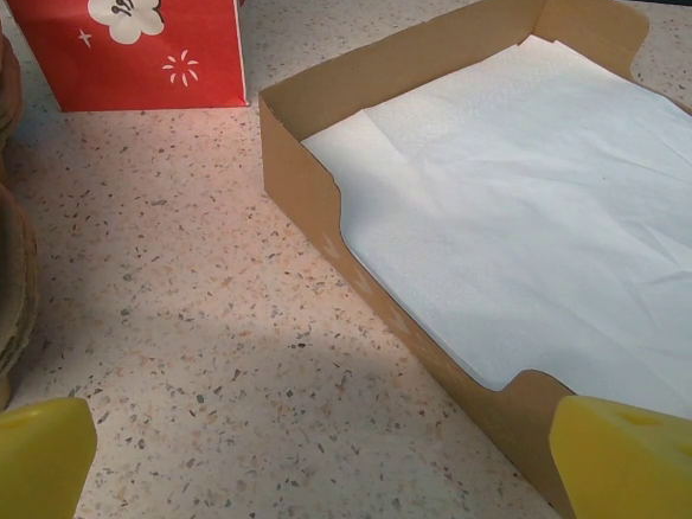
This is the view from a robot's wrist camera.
> Which side edge of the image, left or right, would the cardboard tray @ (x=553, y=10) reach if pushed sideways along the longest route out?
left
> To move the cardboard tray @ (x=553, y=10) farther from the frame's centre, would a right or left pan of the camera help?
left
> Swinging the camera to the left, is the bag @ (x=125, y=33) lost from view earlier or later than the middle of the current shot?
later
